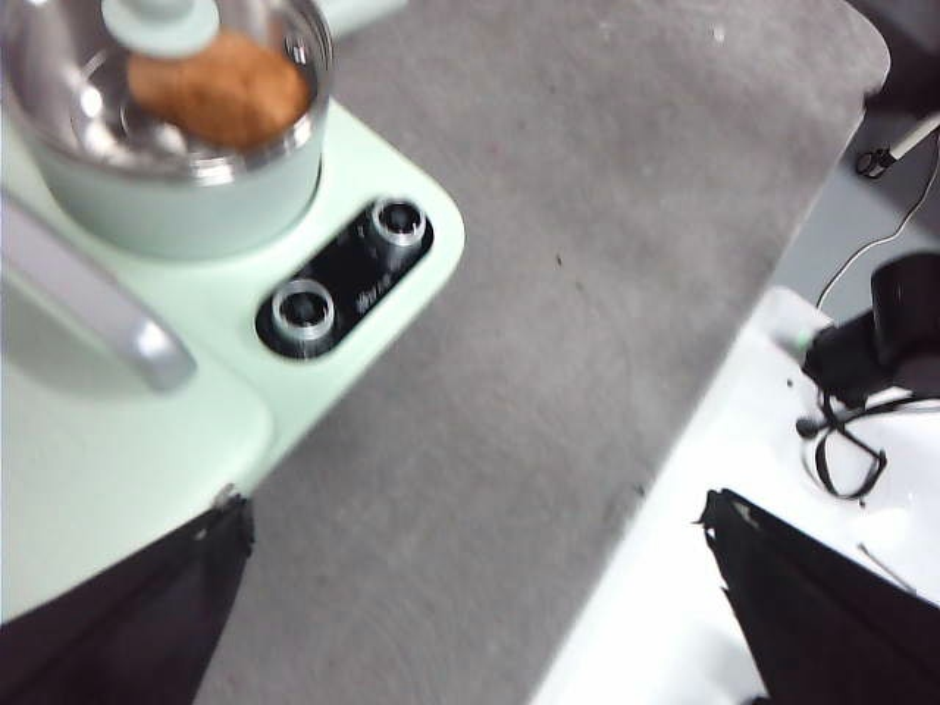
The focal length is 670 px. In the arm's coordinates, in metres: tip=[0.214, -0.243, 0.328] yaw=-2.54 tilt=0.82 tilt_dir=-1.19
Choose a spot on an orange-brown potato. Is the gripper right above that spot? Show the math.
Orange-brown potato: pixel (237, 94)
Where the gripper would land: (369, 618)
Offset right in the picture ≈ -0.090 m
Offset up in the picture ≈ 0.234 m
Picture right, in the arm's axes = (cos(yaw), sin(yaw)) = (cos(-2.54), sin(-2.54)) = (-0.824, -0.566)
Picture up, in the arm's axes = (-sin(yaw), cos(yaw)) = (0.566, -0.824)
Move = offset right · picture right + offset up · picture up = -0.090 · (-0.824, -0.566) + 0.234 · (0.566, -0.824) = (0.207, -0.142) m
Target = tip + move = (0.214, -0.243) + (0.207, -0.142) = (0.421, -0.385) m
Length of the move = √(0.207² + (-0.142)²) = 0.251 m
Lined up (within 0.02 m)? 0.251 ≥ 0.02, so no
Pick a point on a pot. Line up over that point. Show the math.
Pot: pixel (157, 191)
Where the gripper would land: (369, 618)
Offset right in the picture ≈ -0.117 m
Offset up in the picture ≈ 0.172 m
Picture right, in the arm's axes = (cos(yaw), sin(yaw)) = (cos(-2.54), sin(-2.54)) = (-0.824, -0.566)
Picture up, in the arm's axes = (-sin(yaw), cos(yaw)) = (0.566, -0.824)
Move = offset right · picture right + offset up · picture up = -0.117 · (-0.824, -0.566) + 0.172 · (0.566, -0.824) = (0.194, -0.076) m
Target = tip + move = (0.214, -0.243) + (0.194, -0.076) = (0.408, -0.319) m
Length of the move = √(0.194² + (-0.076)²) = 0.208 m
Lined up to begin with (within 0.02 m)? 0.208 ≥ 0.02, so no
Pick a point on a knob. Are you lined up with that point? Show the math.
Knob: pixel (397, 228)
Where the gripper would land: (369, 618)
Offset right in the picture ≈ -0.002 m
Offset up in the picture ≈ 0.214 m
Picture right, in the arm's axes = (cos(yaw), sin(yaw)) = (cos(-2.54), sin(-2.54)) = (-0.824, -0.566)
Picture up, in the arm's axes = (-sin(yaw), cos(yaw)) = (0.566, -0.824)
Move = offset right · picture right + offset up · picture up = -0.002 · (-0.824, -0.566) + 0.214 · (0.566, -0.824) = (0.123, -0.175) m
Target = tip + move = (0.214, -0.243) + (0.123, -0.175) = (0.337, -0.418) m
Length of the move = √(0.123² + (-0.175)²) = 0.214 m
Lined up (within 0.02 m)? 0.214 ≥ 0.02, so no
